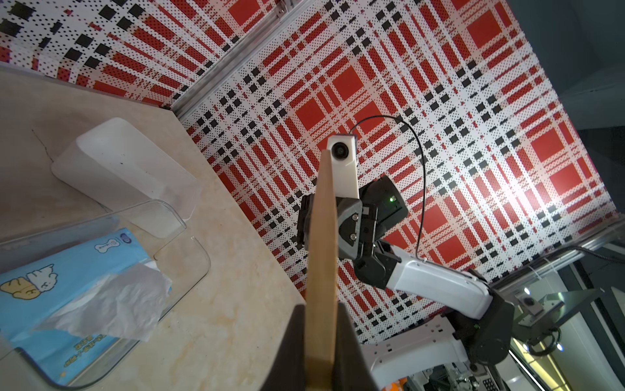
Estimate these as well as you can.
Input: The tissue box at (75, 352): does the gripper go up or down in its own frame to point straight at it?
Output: down
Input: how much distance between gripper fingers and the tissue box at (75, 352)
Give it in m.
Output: 0.242
